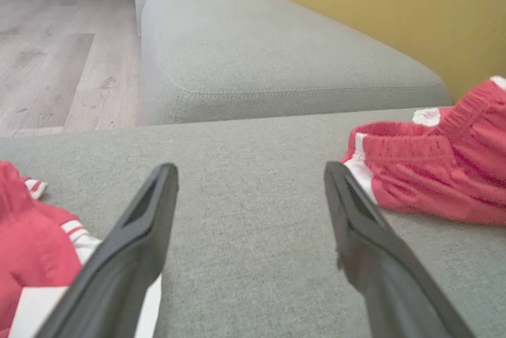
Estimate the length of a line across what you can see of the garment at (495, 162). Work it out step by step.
Real span ≈ 10.1 cm
Endpoints: (493, 224), (500, 77)
Span in pixels = √((500 - 493)² + (224 - 77)²) = 147 px
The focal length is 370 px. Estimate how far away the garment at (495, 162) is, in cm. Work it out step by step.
Distance = focal length × real span / span in pixels = 370 × 10.1 / 147 = 25.4 cm
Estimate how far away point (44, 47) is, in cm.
183.2
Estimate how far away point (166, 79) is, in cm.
61.9
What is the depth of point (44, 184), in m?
0.259
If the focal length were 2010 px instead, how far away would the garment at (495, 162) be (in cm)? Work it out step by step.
Distance = focal length × real span / span in pixels = 2010 × 10.1 / 147 = 138.1 cm
